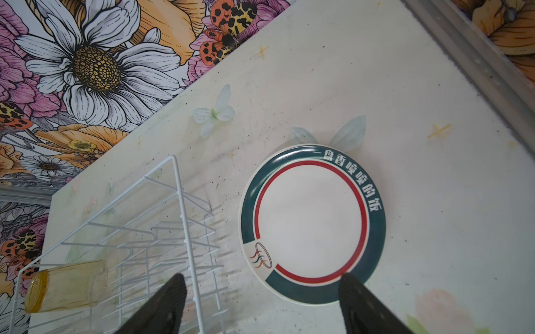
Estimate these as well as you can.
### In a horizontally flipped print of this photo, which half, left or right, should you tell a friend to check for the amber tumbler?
Right.

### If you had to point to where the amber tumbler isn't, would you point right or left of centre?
Right.

